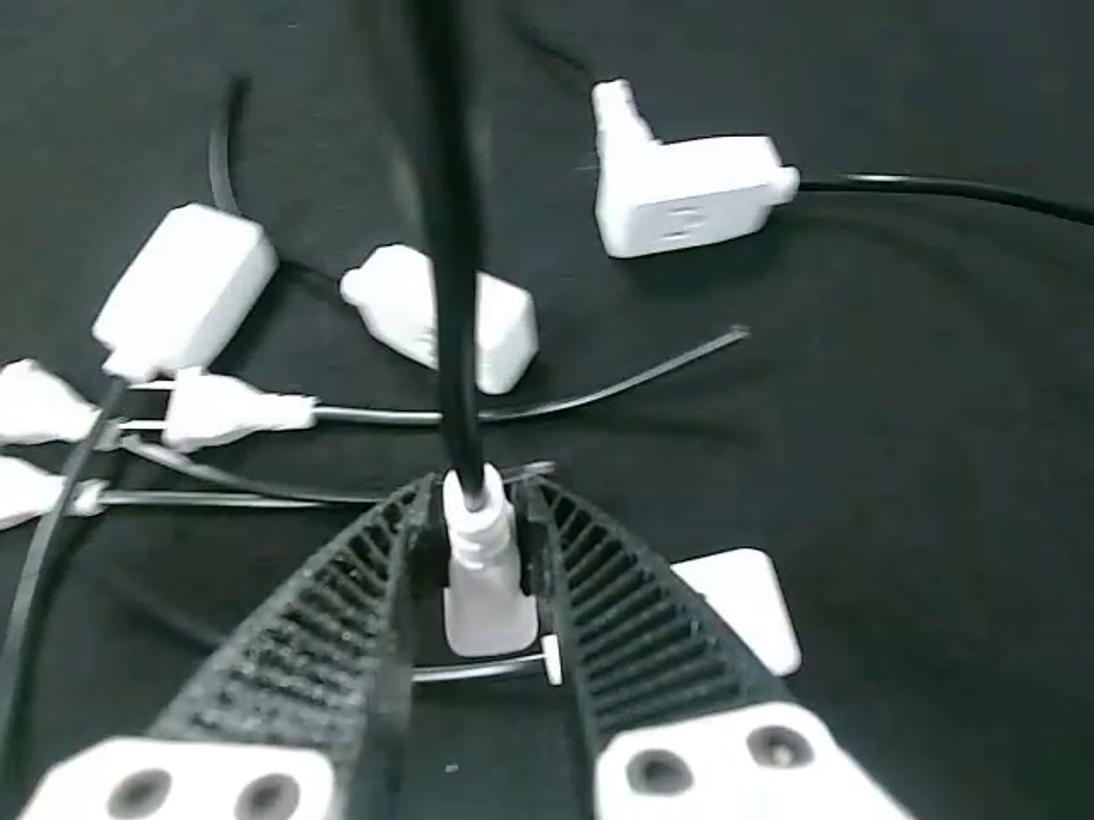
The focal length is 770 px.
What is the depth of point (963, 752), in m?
0.182
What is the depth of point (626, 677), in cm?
8.7
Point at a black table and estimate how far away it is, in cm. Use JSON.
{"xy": [922, 426], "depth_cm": 21.6}
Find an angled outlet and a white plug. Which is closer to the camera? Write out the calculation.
Angled outlet: at (691, 188), depth: about 22.4 cm
White plug: at (482, 591), depth: about 12.6 cm
Depths: 12.6 < 22.4
Closer: white plug
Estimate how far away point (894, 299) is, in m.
0.233
